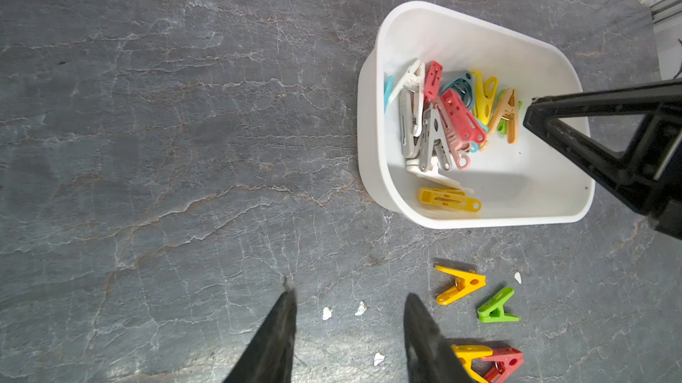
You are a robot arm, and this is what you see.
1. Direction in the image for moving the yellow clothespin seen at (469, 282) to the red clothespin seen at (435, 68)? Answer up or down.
up
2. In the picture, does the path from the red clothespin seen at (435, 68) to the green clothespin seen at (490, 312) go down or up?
down
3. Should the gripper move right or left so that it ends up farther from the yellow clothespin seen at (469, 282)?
left
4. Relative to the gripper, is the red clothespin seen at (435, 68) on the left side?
no
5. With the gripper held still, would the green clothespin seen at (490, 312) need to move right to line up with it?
no
